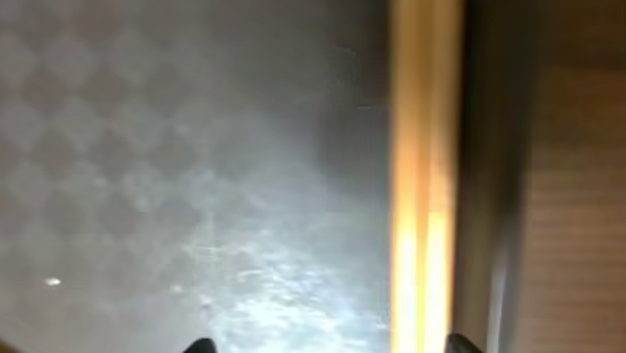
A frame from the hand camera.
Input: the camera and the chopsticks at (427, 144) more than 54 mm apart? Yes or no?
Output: Yes.
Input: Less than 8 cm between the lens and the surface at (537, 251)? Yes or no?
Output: No.
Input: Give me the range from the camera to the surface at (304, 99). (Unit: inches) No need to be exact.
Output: 5 in.
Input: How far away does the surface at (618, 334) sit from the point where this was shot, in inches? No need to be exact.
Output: 5 in.
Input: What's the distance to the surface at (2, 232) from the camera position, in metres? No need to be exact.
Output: 0.16 m.
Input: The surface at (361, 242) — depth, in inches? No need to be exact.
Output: 6 in.
